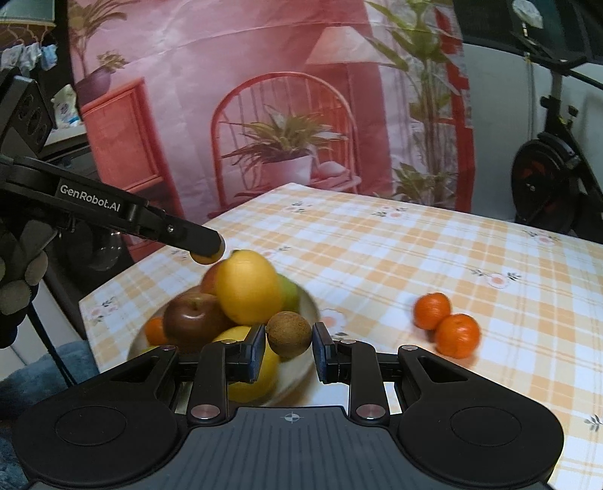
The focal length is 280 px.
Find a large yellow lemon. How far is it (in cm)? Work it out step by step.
Pixel: (248, 283)
Edges: (216, 291), (279, 282)
Span in pixels = √((279 - 216)² + (291 - 282)²) = 64 px
True span ≈ 5.2 cm
Depth = focal length · true span / span in pixels = 280 · 5.2 / 64 = 22.8 cm
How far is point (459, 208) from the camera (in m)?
0.927
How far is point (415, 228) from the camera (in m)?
0.403
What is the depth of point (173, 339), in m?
0.220
